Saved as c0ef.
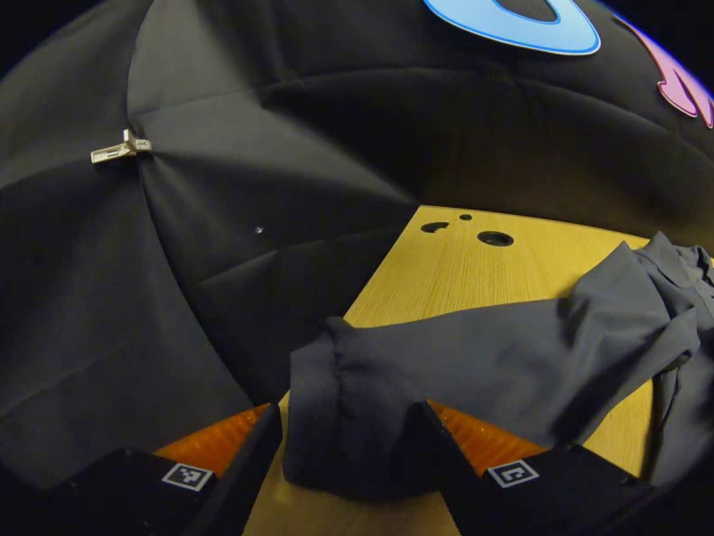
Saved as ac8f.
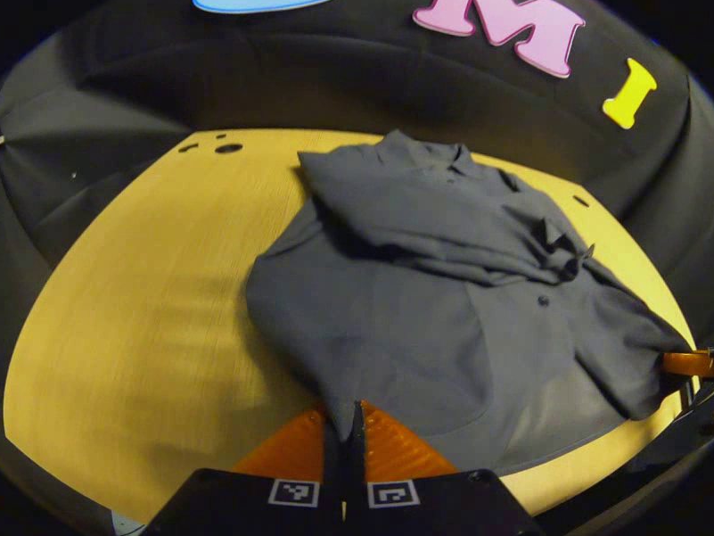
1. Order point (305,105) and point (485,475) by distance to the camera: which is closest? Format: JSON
{"result": "point (485,475)"}
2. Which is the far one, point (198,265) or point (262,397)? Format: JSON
{"result": "point (198,265)"}
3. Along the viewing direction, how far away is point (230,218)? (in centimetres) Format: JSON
{"result_cm": 30.9}
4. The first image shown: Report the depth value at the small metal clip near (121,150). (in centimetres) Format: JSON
{"result_cm": 27.2}
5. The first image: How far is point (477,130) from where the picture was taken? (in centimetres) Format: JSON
{"result_cm": 36.4}
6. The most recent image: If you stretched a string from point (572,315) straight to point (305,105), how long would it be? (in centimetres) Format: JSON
{"result_cm": 60.8}
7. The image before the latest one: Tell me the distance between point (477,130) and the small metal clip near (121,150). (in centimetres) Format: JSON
{"result_cm": 53.0}
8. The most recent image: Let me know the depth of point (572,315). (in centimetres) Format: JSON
{"result_cm": 25.6}
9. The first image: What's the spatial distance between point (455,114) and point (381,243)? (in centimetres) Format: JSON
{"result_cm": 28.9}
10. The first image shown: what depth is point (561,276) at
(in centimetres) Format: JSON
{"result_cm": 27.0}
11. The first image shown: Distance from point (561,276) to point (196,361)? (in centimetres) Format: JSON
{"result_cm": 54.8}
